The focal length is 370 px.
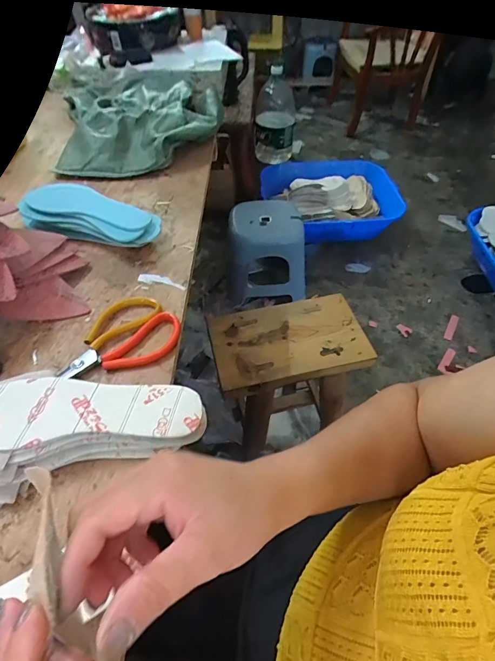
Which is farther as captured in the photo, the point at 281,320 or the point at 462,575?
the point at 281,320

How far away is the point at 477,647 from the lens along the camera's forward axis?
0.164 meters

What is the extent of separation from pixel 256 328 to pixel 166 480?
0.618 m

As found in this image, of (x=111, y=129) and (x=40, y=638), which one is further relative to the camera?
(x=111, y=129)

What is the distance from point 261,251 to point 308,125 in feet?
5.234

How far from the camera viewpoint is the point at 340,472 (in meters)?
0.274

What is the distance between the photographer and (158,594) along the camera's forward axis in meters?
0.173

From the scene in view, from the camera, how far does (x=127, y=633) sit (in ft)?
0.527

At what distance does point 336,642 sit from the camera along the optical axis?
0.251m

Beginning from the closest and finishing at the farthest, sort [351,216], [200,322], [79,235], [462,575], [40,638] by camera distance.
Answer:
[40,638]
[462,575]
[79,235]
[200,322]
[351,216]

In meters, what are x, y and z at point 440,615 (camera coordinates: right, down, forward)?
(0.094, 0.138, 0.181)

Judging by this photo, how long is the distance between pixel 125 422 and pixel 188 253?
298mm

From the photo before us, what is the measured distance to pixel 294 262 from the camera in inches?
52.97

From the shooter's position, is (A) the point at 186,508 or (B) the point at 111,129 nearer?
(A) the point at 186,508

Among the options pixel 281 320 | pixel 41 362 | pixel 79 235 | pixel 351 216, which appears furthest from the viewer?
pixel 351 216

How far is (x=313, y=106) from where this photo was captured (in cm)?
252.5

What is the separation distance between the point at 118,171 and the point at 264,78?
1.666m

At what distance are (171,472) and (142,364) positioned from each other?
25.1 centimetres

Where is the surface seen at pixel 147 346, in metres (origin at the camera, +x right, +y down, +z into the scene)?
(-0.121, 0.020, 0.451)

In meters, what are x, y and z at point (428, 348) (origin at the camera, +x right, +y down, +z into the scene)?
(0.639, 0.062, 1.318)

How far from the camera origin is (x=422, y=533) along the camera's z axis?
206mm

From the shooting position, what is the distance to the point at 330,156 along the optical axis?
244.0cm

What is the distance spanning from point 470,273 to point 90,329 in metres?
1.534
